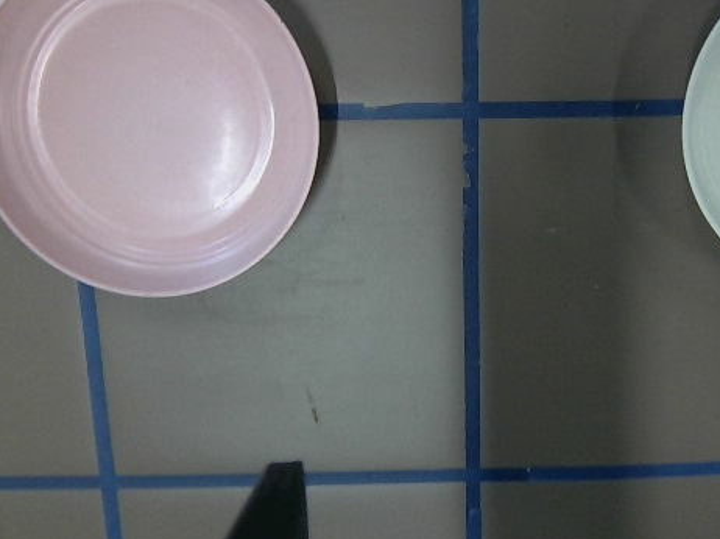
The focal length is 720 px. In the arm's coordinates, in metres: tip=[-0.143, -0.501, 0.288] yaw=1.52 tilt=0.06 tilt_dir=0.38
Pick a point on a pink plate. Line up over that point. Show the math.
Pink plate: at (144, 119)
Where the gripper would land: (477, 228)
Gap right in the image: about -0.199 m
Gap up in the image: about 0.073 m
Image right, in the arm's axes = (cos(yaw), sin(yaw)) = (cos(1.52), sin(1.52)) = (0.051, 0.999)
Image up, in the arm's axes = (-sin(yaw), cos(yaw)) = (-0.999, 0.051)
Move = gap right * image right + gap up * image up = -0.199 * (0.051, 0.999) + 0.073 * (-0.999, 0.051) = (-0.083, -0.195) m
Goal = tip + move = (-0.143, -0.501) + (-0.083, -0.195) = (-0.226, -0.696) m
Length of the move = sqrt((-0.083)^2 + (-0.195)^2) = 0.212 m
Lined up to begin with (within 0.02 m)? 0.212 >= 0.02, so no
